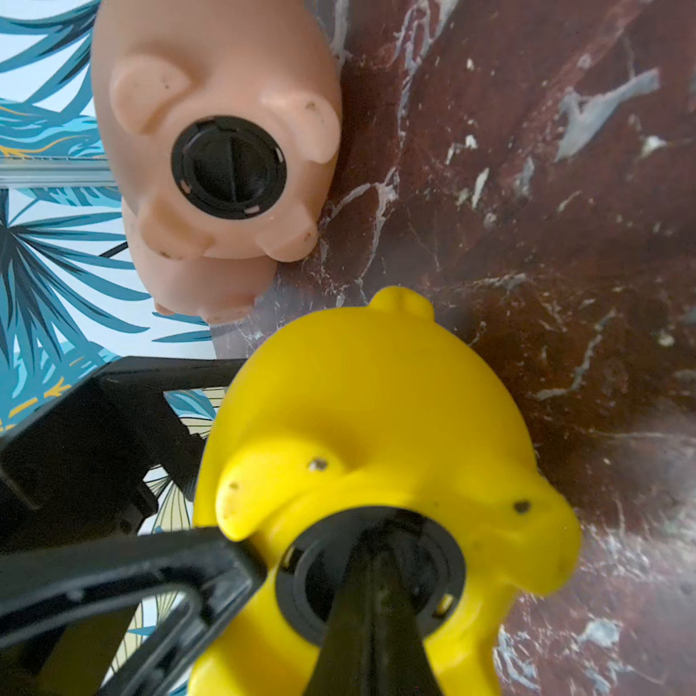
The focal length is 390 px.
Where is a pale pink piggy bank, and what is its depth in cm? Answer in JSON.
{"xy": [213, 76], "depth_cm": 13.1}
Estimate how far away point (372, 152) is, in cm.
17.9
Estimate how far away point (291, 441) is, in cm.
7.4
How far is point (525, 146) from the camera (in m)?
0.12
